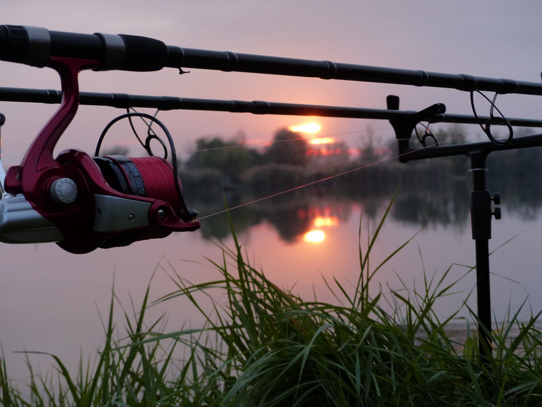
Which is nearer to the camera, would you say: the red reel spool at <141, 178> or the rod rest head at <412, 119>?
The red reel spool
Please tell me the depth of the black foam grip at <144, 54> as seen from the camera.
Approx. 0.519 m
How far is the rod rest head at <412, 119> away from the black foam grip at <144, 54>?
Approx. 0.385 m
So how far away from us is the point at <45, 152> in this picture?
Approx. 0.492 m
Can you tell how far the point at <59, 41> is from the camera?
Approx. 0.483 m
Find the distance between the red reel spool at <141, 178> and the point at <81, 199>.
Approx. 0.051 m
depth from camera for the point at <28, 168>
Approx. 0.484 m
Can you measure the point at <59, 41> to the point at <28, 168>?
Approx. 0.079 m
